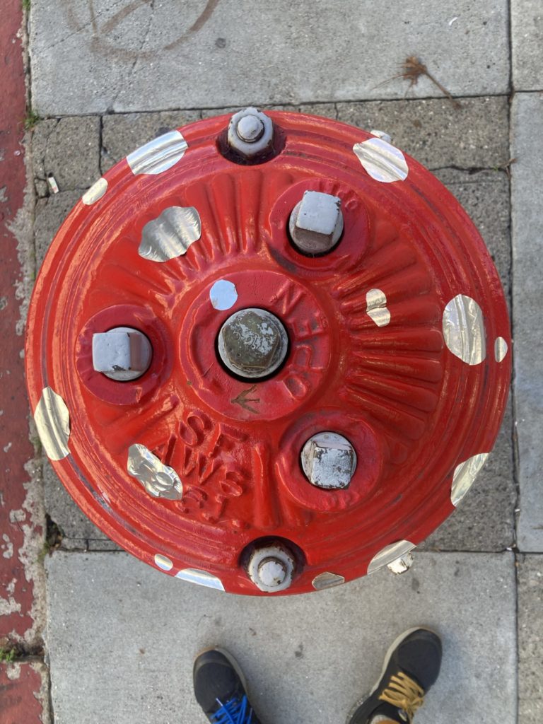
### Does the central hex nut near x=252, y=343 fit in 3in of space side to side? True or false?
true

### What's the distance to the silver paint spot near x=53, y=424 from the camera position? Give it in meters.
The depth is 0.674m.

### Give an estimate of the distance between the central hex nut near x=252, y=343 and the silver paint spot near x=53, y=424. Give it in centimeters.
Estimated: 26.8cm.

